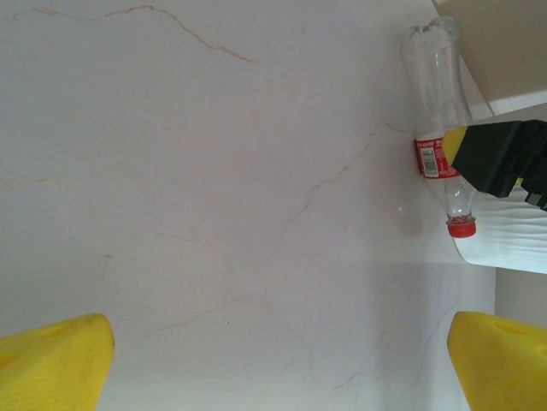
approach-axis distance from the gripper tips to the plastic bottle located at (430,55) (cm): 28
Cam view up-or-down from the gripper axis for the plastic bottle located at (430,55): up
